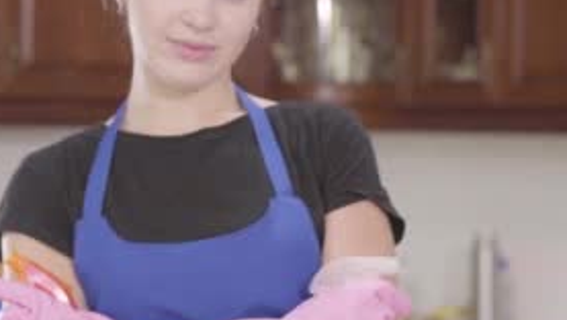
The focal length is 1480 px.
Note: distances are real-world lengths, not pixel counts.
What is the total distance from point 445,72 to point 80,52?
827 mm

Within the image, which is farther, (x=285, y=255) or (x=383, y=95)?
(x=383, y=95)

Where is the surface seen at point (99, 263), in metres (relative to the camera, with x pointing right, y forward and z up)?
(-0.17, 1.39, -0.10)

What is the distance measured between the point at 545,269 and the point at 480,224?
205mm

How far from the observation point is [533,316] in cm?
363

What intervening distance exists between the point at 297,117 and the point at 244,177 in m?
0.09

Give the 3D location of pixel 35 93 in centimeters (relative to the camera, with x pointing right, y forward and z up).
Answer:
(-54, 322, 15)

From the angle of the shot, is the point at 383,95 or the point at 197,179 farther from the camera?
the point at 383,95

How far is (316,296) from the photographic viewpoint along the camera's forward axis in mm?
1341

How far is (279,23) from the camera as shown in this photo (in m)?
3.50

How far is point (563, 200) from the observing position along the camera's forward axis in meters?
3.57

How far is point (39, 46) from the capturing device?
3.22m

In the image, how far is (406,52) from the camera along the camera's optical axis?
11.2 feet

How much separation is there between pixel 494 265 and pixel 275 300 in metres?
2.13

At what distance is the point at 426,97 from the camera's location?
3383 mm

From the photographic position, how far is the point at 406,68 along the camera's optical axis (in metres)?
3.42

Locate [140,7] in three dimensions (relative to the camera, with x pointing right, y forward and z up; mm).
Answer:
(-135, 1392, 144)

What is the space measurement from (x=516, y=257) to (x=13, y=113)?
4.24 ft

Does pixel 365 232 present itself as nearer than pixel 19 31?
Yes

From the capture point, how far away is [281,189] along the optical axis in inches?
55.3

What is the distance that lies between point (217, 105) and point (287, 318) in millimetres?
260
